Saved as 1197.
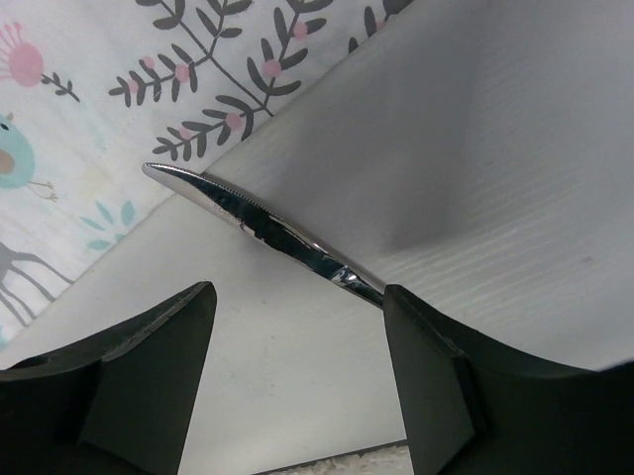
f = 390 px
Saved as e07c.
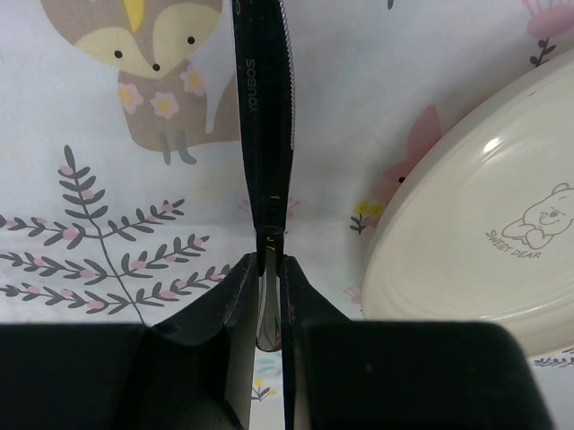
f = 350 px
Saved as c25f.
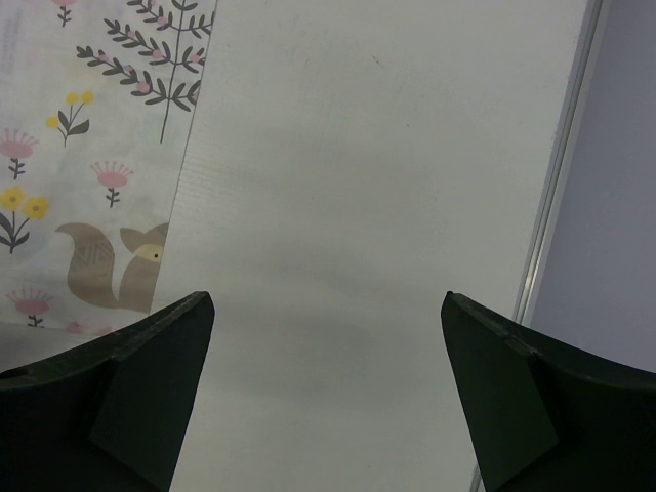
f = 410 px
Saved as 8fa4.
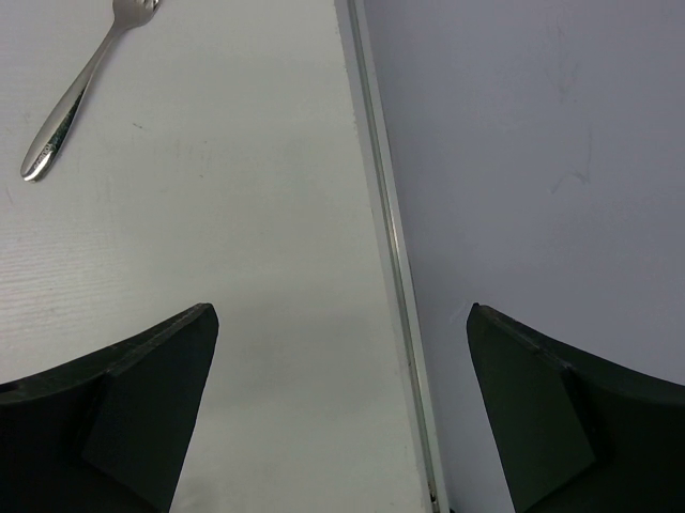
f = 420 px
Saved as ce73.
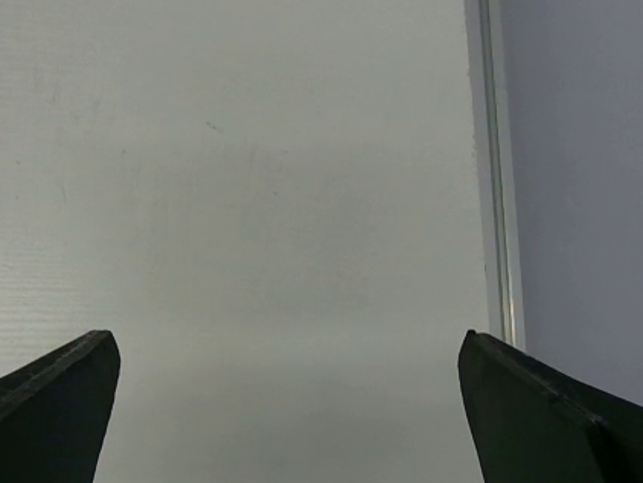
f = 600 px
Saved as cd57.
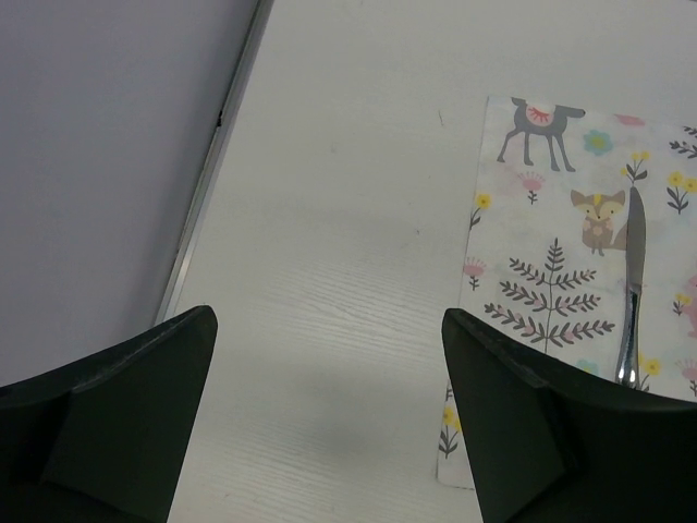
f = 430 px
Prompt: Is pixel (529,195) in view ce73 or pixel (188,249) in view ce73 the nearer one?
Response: Pixel (188,249) in view ce73

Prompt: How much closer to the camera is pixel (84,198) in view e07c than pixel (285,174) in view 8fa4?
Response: 20.8cm

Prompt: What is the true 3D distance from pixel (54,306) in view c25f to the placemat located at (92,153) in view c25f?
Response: 10.1cm

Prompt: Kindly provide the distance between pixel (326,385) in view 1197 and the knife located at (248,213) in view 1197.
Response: 12.2cm

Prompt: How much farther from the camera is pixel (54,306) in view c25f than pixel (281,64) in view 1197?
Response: 13.4cm

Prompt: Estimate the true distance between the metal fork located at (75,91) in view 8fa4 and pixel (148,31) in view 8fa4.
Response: 7.0cm

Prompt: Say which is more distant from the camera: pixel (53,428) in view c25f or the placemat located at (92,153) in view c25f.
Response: The placemat located at (92,153) in view c25f

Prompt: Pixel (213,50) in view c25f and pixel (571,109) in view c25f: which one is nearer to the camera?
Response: Pixel (213,50) in view c25f

